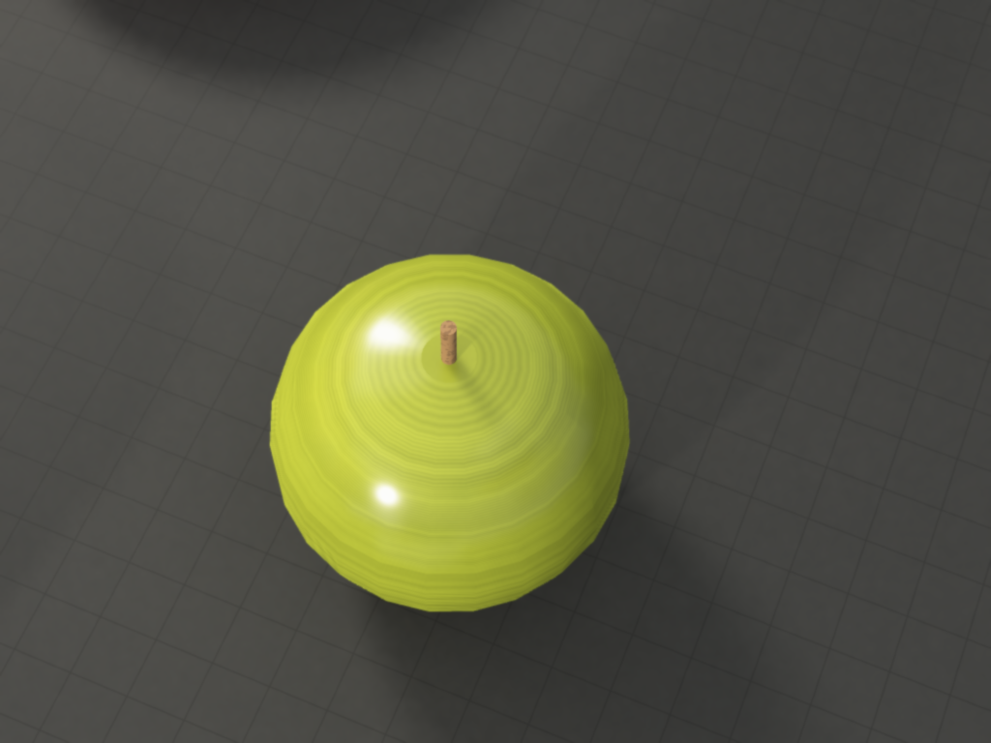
1. Tell me the distance between the spot at 477,549 and the spot at 287,336. Measure in inches. Format: JSON
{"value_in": 3}
2. Nearer to camera: the spot at 365,272, or the spot at 408,559? Format: JSON
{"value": "spot at 408,559"}
3. Give me the depth of the spot at 758,180. Measure in inches. Format: JSON
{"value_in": 14}
4. Is the spot at 430,593 set back farther from the camera than the spot at 287,336? Format: JSON
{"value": false}
